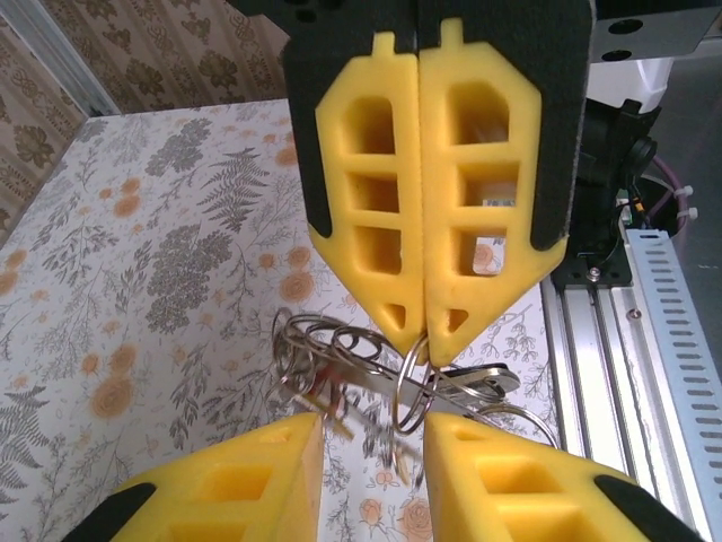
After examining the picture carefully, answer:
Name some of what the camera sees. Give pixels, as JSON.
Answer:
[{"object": "keyring", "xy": [339, 350]}]

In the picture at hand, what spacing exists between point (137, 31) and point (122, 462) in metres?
0.642

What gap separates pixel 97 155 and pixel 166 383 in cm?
44.9

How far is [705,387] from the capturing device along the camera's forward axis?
0.362 metres

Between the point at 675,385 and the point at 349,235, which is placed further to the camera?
the point at 675,385

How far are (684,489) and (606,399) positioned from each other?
7.8 cm

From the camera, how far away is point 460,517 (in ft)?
0.201

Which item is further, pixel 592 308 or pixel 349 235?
pixel 592 308

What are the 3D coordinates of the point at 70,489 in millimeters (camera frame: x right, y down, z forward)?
(-274, 202, 404)

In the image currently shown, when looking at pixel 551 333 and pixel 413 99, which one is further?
pixel 551 333

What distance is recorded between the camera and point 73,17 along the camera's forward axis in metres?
0.685

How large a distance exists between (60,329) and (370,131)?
564mm

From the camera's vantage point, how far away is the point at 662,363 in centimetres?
37.8

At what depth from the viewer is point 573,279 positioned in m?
0.429

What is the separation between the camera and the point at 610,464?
0.343 metres

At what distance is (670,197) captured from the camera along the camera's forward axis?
46.7 cm

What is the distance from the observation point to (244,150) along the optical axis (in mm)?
638

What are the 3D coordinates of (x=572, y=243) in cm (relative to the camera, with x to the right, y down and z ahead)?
(21.1, -2.9, 44.4)
